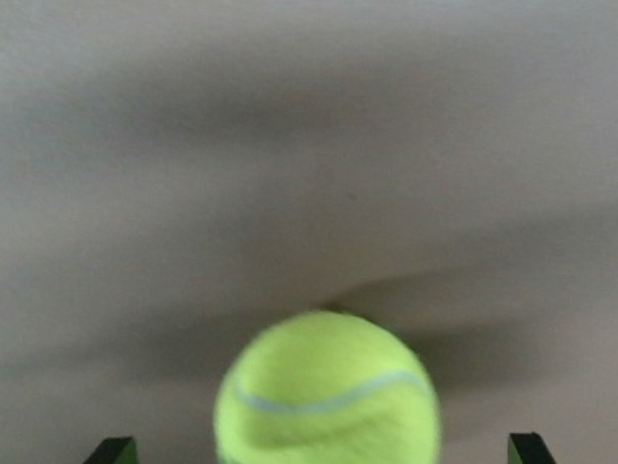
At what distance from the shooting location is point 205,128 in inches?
7.82

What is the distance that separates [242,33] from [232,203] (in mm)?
54

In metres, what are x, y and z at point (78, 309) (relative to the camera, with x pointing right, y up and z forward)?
(-0.080, -0.027, 0.227)

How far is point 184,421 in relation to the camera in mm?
240

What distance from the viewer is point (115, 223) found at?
8.42 inches

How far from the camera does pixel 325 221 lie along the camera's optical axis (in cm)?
20.5

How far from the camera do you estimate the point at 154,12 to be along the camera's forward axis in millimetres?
188

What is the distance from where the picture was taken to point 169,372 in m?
0.233

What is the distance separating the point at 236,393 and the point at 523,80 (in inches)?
4.83

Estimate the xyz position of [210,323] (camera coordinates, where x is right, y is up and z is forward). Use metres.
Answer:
(-0.034, -0.032, 0.224)

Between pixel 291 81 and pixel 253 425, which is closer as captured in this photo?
pixel 253 425

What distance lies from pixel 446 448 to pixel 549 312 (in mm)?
66

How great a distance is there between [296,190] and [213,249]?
0.035 metres

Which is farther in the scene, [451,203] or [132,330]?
[132,330]

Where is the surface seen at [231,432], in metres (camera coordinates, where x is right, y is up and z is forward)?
(-0.021, -0.054, 0.173)

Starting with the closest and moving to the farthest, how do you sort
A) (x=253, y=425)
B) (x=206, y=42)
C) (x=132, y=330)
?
(x=253, y=425), (x=206, y=42), (x=132, y=330)

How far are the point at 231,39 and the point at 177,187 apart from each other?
0.050 meters

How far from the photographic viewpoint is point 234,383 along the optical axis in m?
0.179

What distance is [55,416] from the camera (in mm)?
245

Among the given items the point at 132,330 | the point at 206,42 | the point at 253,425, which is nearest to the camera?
the point at 253,425

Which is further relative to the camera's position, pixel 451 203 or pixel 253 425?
pixel 451 203

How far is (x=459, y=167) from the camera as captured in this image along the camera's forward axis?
0.634ft

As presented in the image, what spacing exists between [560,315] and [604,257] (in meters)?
0.025
